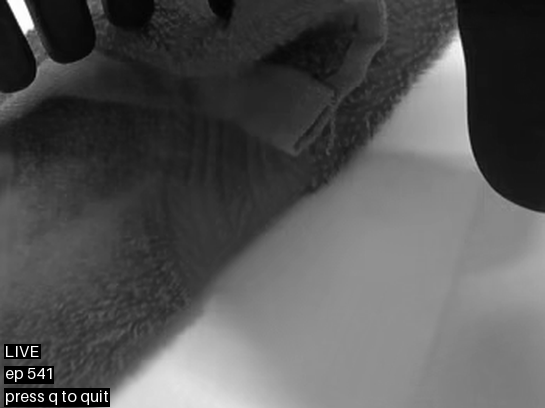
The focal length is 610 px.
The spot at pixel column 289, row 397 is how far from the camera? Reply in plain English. 13.7 centimetres.
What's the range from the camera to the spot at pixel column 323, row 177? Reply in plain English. The camera is 15.9 centimetres from the spot at pixel column 323, row 177.
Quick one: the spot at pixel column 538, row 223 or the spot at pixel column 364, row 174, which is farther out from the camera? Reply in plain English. Farther: the spot at pixel column 364, row 174
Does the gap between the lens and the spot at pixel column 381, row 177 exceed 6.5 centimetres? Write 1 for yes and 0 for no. 1
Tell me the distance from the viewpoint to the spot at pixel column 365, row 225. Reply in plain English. About 15.0 centimetres.
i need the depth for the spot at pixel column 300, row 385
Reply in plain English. The spot at pixel column 300, row 385 sits about 13.8 centimetres away.
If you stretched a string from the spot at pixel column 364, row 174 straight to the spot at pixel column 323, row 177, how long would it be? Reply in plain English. approx 1.0 centimetres
